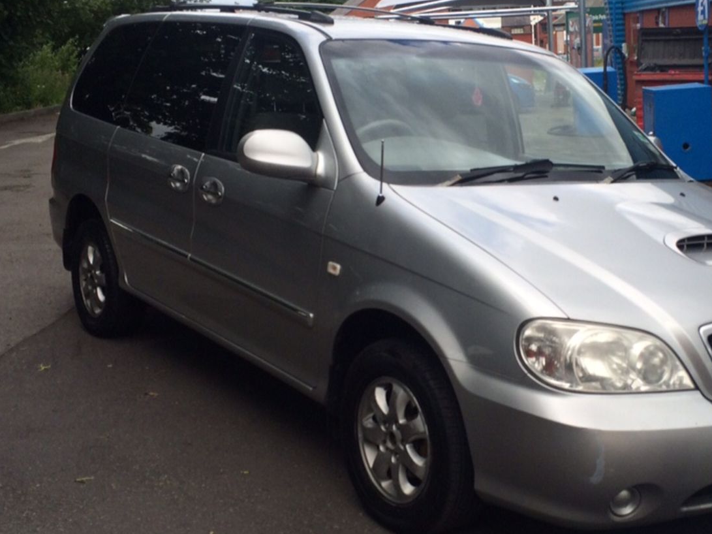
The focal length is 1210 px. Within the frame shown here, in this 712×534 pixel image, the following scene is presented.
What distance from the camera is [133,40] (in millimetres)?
6686

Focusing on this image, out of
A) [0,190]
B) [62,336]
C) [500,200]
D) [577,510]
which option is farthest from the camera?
[0,190]

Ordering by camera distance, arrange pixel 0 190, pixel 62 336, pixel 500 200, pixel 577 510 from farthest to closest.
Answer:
pixel 0 190
pixel 62 336
pixel 500 200
pixel 577 510

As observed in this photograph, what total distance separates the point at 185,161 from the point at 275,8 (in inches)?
34.3

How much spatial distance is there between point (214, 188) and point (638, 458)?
98.8 inches

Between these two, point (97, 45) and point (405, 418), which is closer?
point (405, 418)

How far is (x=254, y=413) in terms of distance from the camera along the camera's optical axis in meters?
5.69

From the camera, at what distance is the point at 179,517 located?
4499mm

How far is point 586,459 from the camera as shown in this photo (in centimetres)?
354

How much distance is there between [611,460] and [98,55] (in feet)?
14.9

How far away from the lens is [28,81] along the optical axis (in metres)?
29.8

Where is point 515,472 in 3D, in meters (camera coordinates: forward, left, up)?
(3.71, -0.49, -0.64)

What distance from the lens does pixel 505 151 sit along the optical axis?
16.1 feet

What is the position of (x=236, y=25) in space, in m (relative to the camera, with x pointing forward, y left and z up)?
(5.69, 0.55, 1.13)

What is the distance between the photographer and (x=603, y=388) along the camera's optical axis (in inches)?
142

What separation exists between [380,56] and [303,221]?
877 mm

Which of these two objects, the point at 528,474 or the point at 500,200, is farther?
the point at 500,200

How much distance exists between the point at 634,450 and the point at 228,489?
1.84 meters

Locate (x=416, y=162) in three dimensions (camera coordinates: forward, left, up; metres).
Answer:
(4.67, -0.24, 0.41)

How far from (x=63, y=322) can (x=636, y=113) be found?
1261cm

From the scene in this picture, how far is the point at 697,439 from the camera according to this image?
11.7 feet

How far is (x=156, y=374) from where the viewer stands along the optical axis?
629cm
